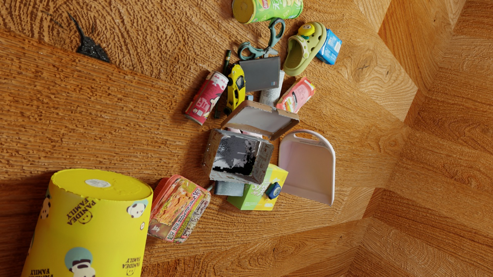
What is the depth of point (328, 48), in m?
1.201
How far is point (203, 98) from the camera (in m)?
0.849
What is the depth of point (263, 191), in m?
1.176
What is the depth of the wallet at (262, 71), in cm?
99.0
